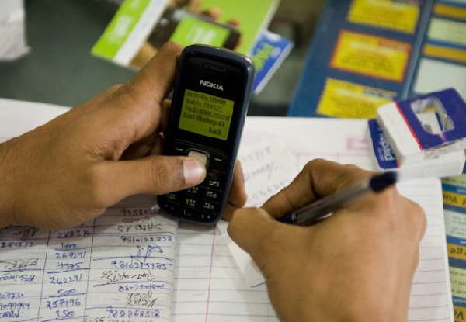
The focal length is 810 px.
point-to-point distance the mobile phone located at (207, 126)–the blue and white box located at (414, 168) (m): 0.138
width of the mobile phone located at (207, 126) in scene (m): 0.044
the mobile phone located at (207, 126) measured length (m): 0.104
